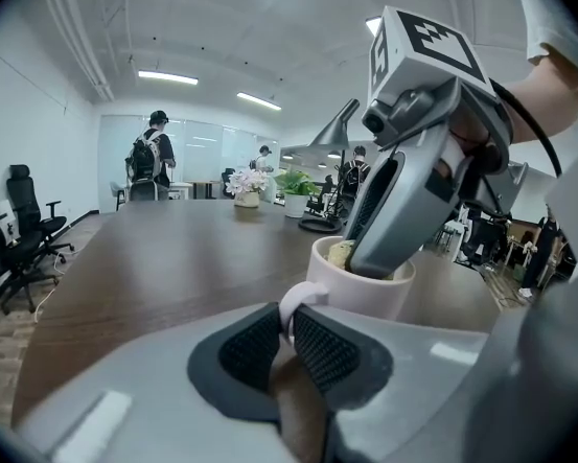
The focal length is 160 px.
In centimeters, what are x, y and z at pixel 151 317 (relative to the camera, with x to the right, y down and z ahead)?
(-14.0, 9.0, 11.8)

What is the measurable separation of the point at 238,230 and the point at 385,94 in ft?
1.32

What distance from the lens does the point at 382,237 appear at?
7.7 centimetres

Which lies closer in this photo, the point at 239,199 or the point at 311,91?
the point at 239,199

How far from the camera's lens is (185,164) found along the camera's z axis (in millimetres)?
3240

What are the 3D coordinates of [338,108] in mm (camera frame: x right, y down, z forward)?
(1181, -2889, 3044)

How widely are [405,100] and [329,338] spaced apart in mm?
148

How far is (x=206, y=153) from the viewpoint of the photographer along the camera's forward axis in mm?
3466

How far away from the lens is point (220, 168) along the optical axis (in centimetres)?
380.4

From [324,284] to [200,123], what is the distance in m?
4.62

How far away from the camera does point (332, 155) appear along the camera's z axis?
4.28 m

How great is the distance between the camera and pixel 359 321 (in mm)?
72

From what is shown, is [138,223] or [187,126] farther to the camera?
[187,126]

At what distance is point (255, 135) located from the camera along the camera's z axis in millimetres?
4076

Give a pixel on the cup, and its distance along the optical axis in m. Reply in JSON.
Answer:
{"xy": [367, 281], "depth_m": 0.082}

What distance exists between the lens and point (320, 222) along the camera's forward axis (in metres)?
0.60

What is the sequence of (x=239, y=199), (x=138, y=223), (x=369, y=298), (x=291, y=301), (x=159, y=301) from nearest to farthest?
1. (x=369, y=298)
2. (x=291, y=301)
3. (x=159, y=301)
4. (x=138, y=223)
5. (x=239, y=199)

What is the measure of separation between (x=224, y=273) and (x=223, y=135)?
4.54m
